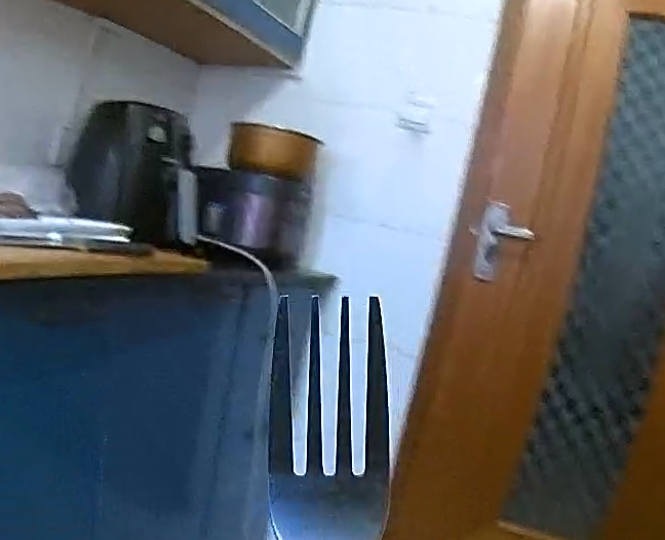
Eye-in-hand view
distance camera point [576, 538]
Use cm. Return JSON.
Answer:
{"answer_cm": 135}
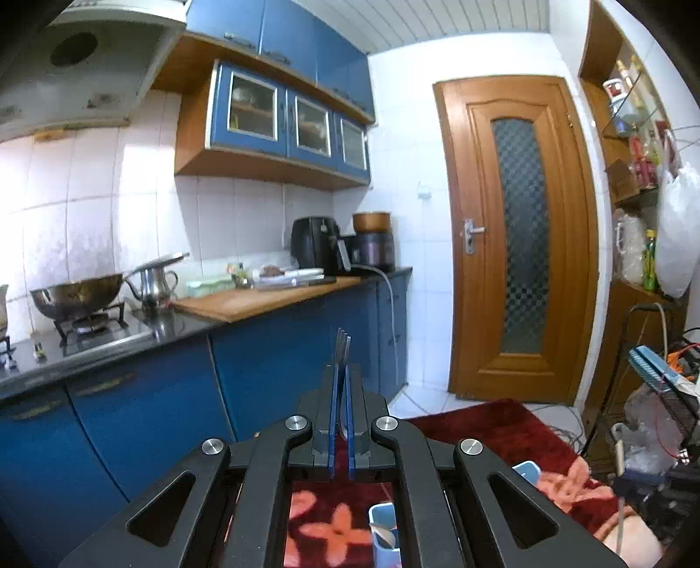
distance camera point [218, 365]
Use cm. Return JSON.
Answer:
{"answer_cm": 61}
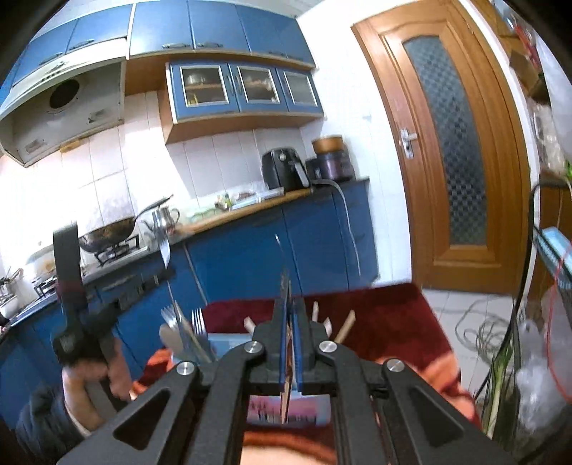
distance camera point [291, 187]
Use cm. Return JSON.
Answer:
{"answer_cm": 124}
